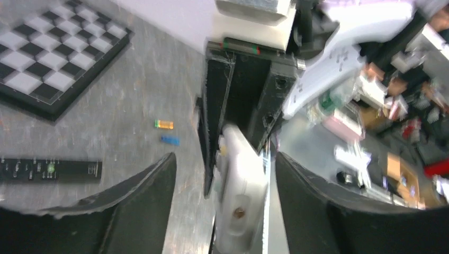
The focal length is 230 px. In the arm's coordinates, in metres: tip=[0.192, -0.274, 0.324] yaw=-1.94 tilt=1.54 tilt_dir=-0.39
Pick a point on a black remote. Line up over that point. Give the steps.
Black remote: at (20, 169)
Going straight down, the gripper lands at: (137, 244)
Error right in the image ≈ -0.191 m
Error up in the image ≈ 0.083 m
Image right, in the arm's axes = (cos(yaw), sin(yaw)) = (cos(-1.94), sin(-1.94)) = (-0.361, -0.933)
Image up, in the arm's axes = (-sin(yaw), cos(yaw)) = (0.933, -0.361)
Move = error right * image right + error up * image up = -0.191 * (-0.361, -0.933) + 0.083 * (0.933, -0.361) = (0.146, 0.148) m
Target = tip + move = (0.192, -0.274) + (0.146, 0.148) = (0.338, -0.126) m
Length of the move = sqrt(0.146^2 + 0.148^2) = 0.208 m
Lined up before the move (within 0.02 m)? 0.208 >= 0.02, so no
